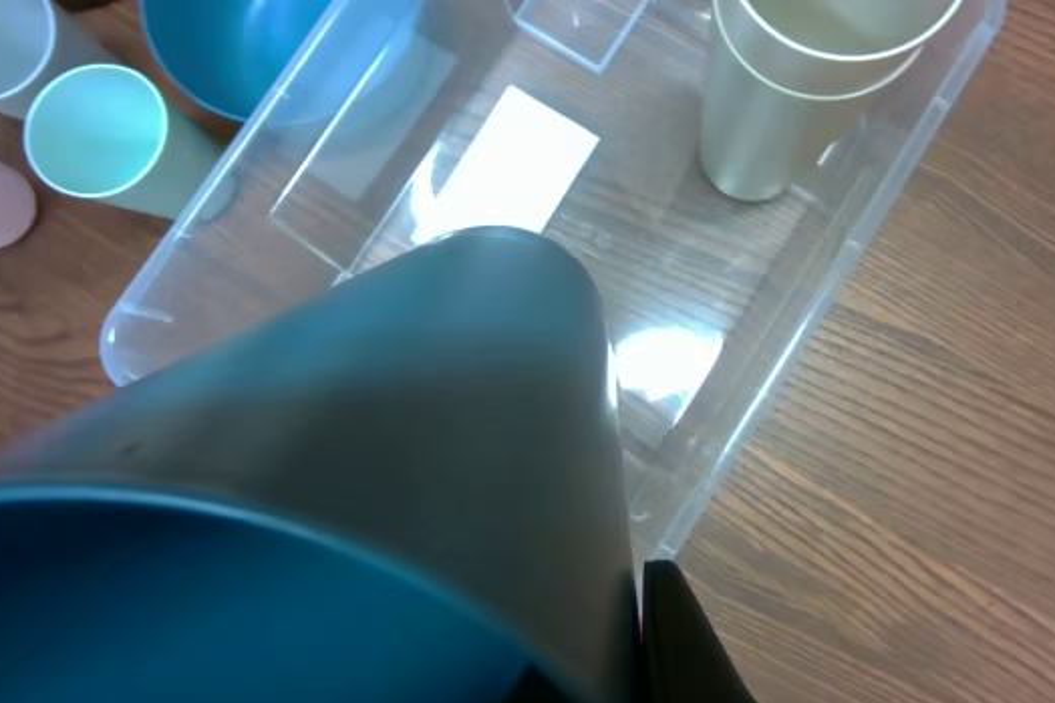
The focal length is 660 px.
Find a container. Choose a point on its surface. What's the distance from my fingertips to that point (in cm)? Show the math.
Where the fingertips would meet: at (623, 600), depth ≈ 9.5 cm
Container: at (516, 119), depth ≈ 43.8 cm
Forward = object depth - fingertip depth = 43.8 - 9.5 = 34.3 cm
Right of the fingertips ≈ -7.2 cm
Down from the fingertips ≈ -19.6 cm
Straight-line distance = √(forward² + right² + down²) = √(34.3² + (-7.2)² + (-19.6)²) = 40.2 cm
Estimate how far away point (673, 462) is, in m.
0.422
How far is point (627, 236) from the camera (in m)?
0.433
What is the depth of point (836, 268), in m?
0.298
